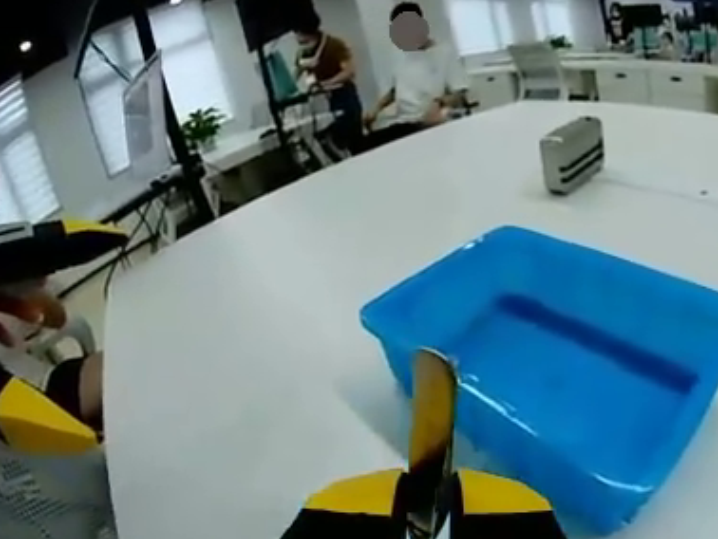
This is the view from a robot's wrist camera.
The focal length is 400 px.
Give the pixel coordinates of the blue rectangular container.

570,353

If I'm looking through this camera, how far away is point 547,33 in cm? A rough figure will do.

481 cm from the camera.

